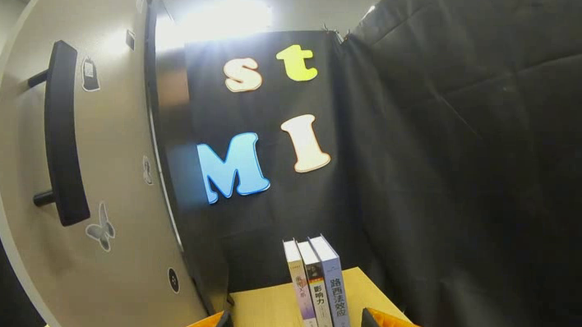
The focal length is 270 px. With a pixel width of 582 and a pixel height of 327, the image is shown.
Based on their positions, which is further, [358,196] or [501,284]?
[358,196]

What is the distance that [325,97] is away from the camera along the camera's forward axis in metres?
1.262

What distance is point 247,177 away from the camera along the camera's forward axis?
1.094 m

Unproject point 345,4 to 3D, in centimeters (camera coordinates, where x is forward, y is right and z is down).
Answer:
(197.2, 47.9, -167.2)

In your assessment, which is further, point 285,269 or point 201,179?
point 285,269

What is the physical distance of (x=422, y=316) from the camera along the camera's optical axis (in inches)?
28.07

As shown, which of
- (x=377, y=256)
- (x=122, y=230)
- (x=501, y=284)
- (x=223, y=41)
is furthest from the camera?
(x=223, y=41)

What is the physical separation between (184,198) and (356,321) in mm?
453

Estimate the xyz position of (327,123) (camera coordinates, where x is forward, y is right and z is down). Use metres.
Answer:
(1.214, 0.169, -0.213)

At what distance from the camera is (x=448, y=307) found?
24.40 inches

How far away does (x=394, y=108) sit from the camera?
3.165ft

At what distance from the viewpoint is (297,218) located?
1.071m

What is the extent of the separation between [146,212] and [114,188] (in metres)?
0.082

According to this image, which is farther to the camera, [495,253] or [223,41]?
[223,41]

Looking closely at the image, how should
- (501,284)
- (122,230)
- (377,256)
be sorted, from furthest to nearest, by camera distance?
(377,256), (501,284), (122,230)

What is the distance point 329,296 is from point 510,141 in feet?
1.913

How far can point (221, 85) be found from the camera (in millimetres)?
1232

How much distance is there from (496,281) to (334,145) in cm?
89.6

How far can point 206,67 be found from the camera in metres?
1.265

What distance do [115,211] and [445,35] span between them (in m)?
0.938

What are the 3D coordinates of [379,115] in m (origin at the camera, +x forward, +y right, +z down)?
(1.065, 0.371, -0.239)

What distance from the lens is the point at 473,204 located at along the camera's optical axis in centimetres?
60.8

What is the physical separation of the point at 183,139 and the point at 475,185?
754 millimetres
